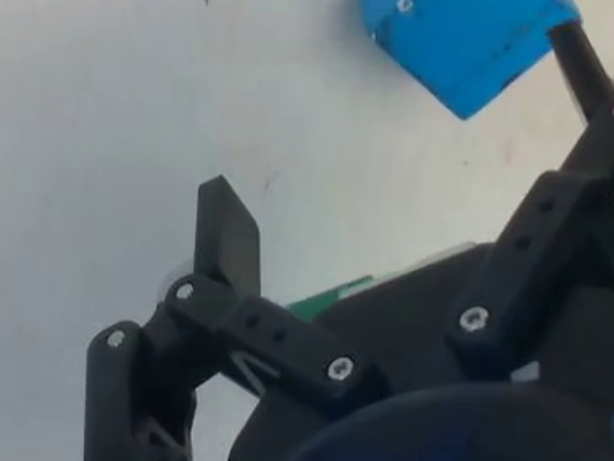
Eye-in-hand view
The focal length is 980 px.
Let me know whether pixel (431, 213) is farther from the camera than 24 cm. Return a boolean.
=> true
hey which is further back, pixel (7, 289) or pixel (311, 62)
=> pixel (7, 289)
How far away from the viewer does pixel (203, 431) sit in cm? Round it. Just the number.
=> 50
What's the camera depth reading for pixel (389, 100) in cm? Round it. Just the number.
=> 39
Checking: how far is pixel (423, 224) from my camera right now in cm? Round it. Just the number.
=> 43
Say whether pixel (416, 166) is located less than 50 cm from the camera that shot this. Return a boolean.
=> true
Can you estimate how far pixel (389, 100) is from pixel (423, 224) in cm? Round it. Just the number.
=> 6
